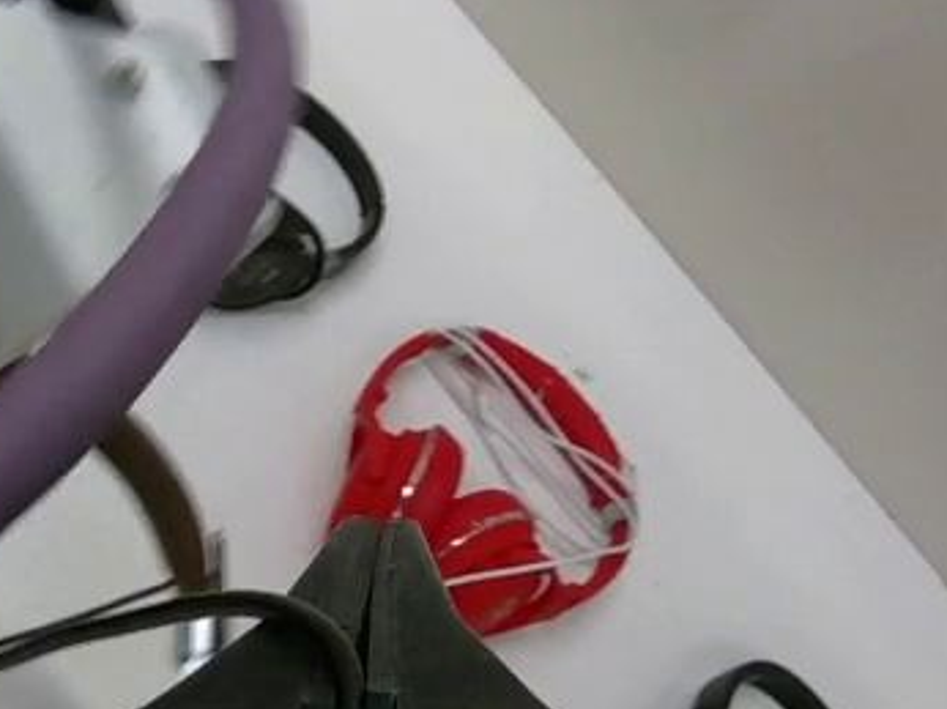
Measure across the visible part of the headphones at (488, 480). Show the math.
Actual size ≈ 17.7 cm
Edges: (363, 392), (616, 570)
Apparent size = √((616 - 363)² + (570 - 392)²) = 309 px
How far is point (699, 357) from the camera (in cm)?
75.6
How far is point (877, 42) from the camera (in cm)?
61.0
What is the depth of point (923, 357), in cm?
69.2
